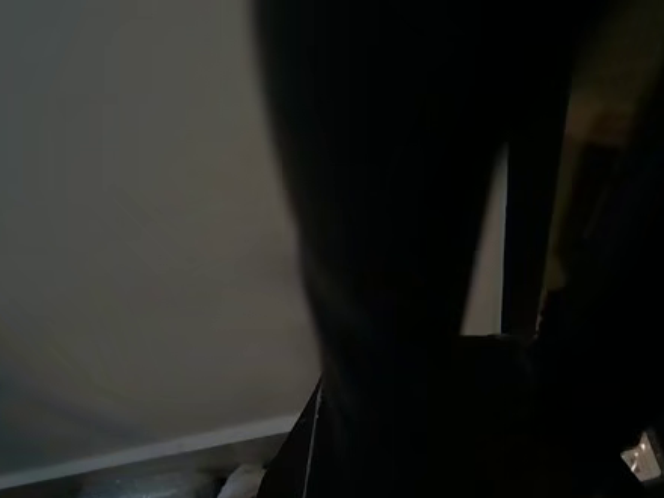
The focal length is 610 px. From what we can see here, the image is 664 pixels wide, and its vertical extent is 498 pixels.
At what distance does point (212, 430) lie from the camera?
25.67 inches

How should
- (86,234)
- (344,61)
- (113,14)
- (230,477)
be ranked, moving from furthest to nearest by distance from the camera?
(230,477) → (86,234) → (113,14) → (344,61)

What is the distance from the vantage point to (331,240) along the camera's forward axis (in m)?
0.071

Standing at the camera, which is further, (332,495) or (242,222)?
(242,222)

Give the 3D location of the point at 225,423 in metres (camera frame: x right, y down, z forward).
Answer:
(-0.111, 0.183, 0.639)

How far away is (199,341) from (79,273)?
0.389 feet

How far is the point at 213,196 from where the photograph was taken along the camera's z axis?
37.5 cm

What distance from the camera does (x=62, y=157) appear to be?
1.117 ft

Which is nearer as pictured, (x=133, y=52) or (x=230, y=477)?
(x=133, y=52)

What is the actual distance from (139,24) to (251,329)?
0.888ft

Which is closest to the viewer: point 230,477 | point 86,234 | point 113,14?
point 113,14

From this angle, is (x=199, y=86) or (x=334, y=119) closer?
(x=334, y=119)

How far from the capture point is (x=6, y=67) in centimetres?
29.6

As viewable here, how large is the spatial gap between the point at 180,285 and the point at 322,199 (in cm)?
38.9

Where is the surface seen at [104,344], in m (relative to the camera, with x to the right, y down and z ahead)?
(-0.179, 0.076, 0.491)

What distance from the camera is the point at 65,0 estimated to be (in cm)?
27.3

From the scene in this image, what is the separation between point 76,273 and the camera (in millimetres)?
419

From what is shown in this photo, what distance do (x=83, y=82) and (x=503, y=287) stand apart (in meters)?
0.334

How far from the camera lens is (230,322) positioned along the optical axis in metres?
0.482

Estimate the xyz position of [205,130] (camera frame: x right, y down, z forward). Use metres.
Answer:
(-0.068, -0.064, 0.335)

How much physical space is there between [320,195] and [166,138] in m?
0.289

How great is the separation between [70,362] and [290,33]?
490mm

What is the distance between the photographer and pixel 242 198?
0.379m
